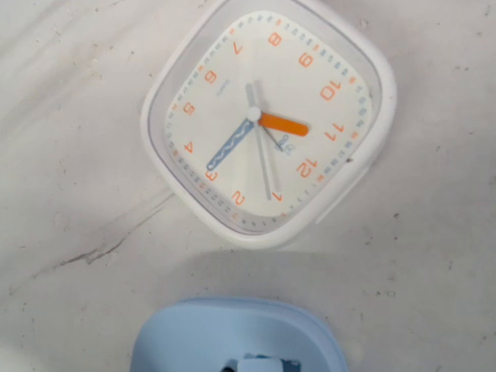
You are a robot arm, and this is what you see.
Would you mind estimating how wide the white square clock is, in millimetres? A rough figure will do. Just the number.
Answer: 91
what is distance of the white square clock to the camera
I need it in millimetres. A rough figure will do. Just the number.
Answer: 144
